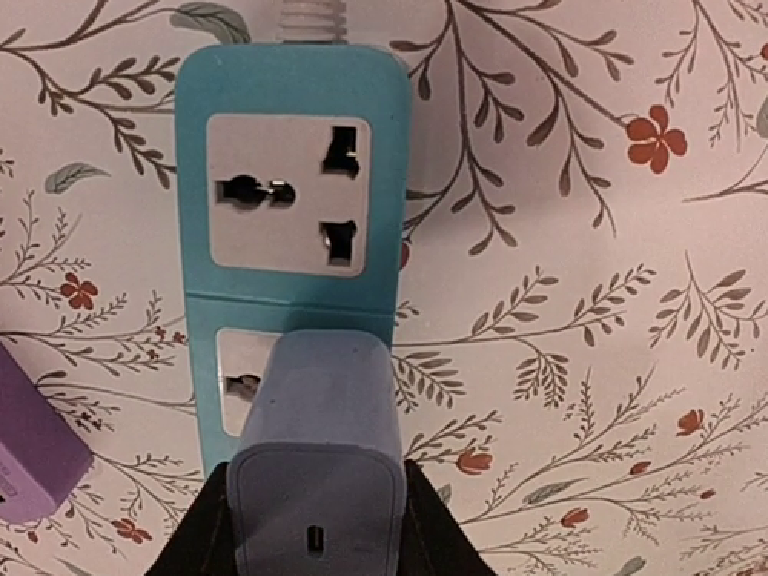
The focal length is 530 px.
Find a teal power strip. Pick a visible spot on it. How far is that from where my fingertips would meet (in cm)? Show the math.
Where the fingertips would meet: at (316, 485), depth ≈ 9.3 cm
Teal power strip: at (292, 132), depth ≈ 10.3 cm
Ahead = object depth − fingertip depth = 10.3 − 9.3 = 1.0 cm
Right of the fingertips ≈ -0.5 cm
Down from the fingertips ≈ -6.9 cm
Total distance = √(ahead² + right² + down²) = √(1.0² + (-0.5)² + (-6.9)²) = 7.0 cm
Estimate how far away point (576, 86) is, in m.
0.119
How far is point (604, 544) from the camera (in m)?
0.163
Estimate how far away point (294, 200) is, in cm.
10.9
